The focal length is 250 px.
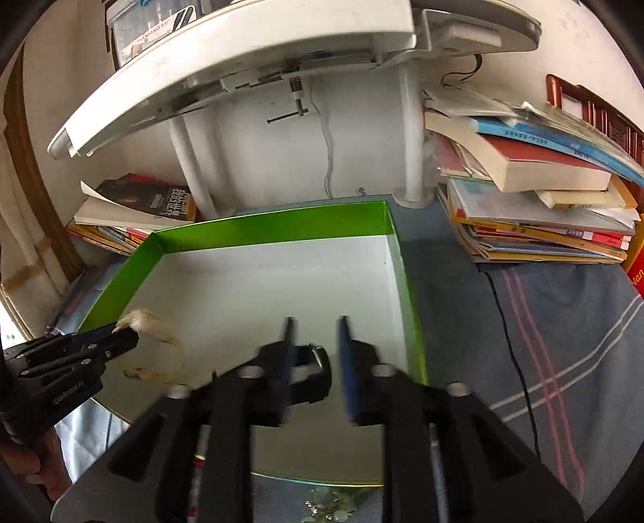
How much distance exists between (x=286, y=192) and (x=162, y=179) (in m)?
0.274

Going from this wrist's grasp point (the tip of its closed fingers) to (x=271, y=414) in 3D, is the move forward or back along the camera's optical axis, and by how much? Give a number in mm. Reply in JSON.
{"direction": "back", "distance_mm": 68}

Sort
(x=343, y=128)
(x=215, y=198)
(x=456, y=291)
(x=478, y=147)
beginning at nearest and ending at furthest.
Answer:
1. (x=478, y=147)
2. (x=456, y=291)
3. (x=343, y=128)
4. (x=215, y=198)

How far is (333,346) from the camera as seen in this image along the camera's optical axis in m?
0.191

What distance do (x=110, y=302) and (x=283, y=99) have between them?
370 millimetres

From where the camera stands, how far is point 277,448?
5.10 inches

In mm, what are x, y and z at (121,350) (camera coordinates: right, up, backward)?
(-144, -65, -129)

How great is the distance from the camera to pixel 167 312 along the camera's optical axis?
234mm

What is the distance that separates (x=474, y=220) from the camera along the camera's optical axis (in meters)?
0.228

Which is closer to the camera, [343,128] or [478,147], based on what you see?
[478,147]

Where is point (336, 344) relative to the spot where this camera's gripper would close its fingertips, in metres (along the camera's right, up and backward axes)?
(0.013, -0.030, -0.063)

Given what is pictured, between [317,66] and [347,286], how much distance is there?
225 mm

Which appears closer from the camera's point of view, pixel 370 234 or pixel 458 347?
pixel 458 347

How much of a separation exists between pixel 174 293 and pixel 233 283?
77mm

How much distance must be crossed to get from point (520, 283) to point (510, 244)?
0.140 ft

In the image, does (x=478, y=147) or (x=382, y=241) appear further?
(x=382, y=241)

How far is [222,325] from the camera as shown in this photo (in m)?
0.224

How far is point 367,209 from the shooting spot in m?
0.217

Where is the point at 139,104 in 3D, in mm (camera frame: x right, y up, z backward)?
(-110, 97, -99)

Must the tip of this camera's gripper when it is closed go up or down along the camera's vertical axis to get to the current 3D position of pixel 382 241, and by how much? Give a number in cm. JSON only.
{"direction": "up", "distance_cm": 5.6}

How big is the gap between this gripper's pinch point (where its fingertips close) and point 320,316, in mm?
88

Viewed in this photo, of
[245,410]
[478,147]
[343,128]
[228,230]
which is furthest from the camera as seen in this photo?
[343,128]

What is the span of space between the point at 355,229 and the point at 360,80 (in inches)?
9.89

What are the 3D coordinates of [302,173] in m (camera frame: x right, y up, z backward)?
(-0.029, 0.155, -0.418)

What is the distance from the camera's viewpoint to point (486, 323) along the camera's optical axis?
0.172m

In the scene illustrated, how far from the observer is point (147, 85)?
0.087 meters

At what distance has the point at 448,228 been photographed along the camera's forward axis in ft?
0.910
